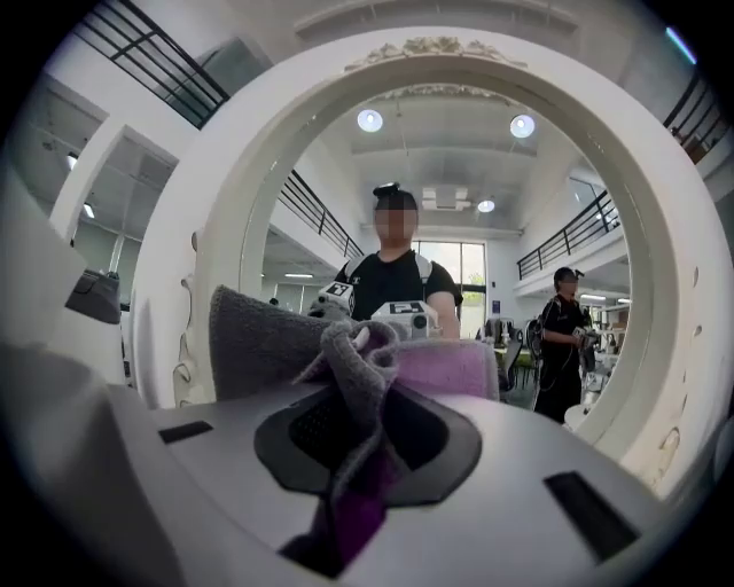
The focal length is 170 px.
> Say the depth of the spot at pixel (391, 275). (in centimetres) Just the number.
62.4
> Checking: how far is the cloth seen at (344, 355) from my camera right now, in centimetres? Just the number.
8.0
